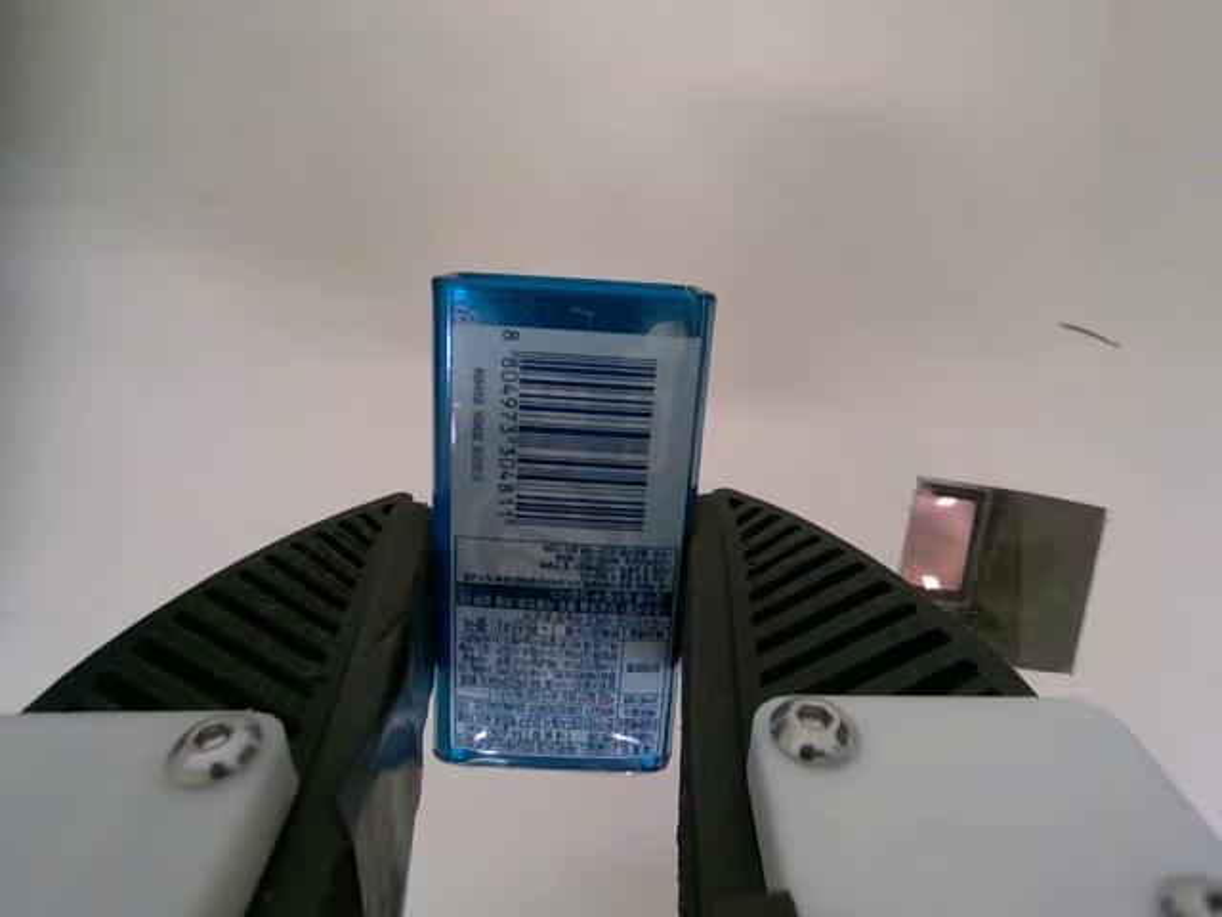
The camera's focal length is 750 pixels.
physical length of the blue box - 7.8 centimetres.
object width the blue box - 3.8 centimetres.
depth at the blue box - 11.7 centimetres.
